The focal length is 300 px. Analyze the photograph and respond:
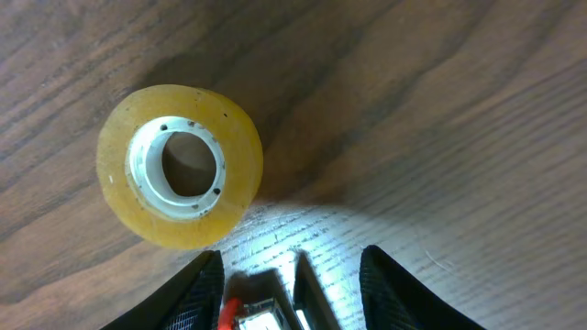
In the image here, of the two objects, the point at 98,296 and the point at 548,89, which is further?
the point at 98,296

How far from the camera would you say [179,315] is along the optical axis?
0.201 ft

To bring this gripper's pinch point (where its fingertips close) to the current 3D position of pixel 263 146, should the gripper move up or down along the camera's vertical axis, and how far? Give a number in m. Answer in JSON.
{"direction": "up", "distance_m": 0.042}

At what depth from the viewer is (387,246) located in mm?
119

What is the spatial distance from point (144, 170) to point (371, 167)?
0.268ft

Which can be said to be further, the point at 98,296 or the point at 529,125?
the point at 98,296

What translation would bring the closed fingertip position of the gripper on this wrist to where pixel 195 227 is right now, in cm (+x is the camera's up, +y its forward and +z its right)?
(1.3, 0.8, -3.3)

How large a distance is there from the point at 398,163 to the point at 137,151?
3.68 inches

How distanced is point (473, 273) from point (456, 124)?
61 mm

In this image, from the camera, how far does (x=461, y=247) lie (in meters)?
0.117

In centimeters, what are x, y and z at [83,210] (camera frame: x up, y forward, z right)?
(-2.0, 12.3, -8.7)

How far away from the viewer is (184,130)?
0.099 metres

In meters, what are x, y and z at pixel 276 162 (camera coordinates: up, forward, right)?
(0.000, 0.115, -0.005)

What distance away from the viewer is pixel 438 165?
111mm

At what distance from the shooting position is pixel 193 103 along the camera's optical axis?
0.094m

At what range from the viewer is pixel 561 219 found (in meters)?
0.113

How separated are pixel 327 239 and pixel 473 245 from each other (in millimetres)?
57

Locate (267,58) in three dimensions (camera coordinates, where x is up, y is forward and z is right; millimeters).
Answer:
(38, 108, -8)

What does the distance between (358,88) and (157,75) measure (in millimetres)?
75

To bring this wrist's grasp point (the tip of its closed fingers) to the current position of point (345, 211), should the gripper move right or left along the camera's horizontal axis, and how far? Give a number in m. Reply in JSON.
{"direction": "right", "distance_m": 0.022}

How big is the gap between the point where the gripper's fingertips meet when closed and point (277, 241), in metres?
0.027

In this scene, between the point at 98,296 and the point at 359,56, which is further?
the point at 98,296

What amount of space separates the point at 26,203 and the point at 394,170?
152 mm

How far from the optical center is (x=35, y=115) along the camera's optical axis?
0.383 feet

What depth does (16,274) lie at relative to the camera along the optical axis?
13.1 centimetres
